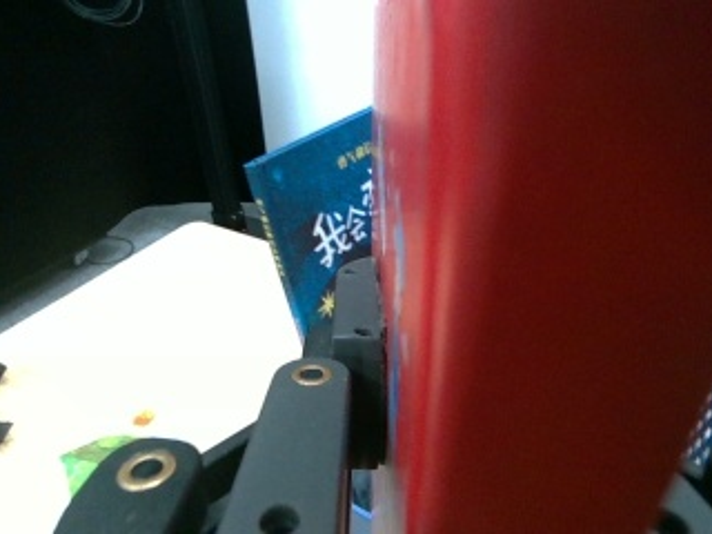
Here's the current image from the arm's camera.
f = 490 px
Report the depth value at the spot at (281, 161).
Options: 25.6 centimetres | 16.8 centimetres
25.6 centimetres
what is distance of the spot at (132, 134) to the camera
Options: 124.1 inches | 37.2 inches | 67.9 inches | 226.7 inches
67.9 inches
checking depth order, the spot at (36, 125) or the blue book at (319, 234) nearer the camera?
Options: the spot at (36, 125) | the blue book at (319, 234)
the blue book at (319, 234)
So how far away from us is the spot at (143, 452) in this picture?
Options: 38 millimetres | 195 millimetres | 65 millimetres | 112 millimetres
65 millimetres
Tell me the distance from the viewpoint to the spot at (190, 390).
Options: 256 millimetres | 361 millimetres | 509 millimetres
509 millimetres
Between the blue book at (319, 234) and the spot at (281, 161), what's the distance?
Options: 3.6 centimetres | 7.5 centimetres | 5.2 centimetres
5.2 centimetres
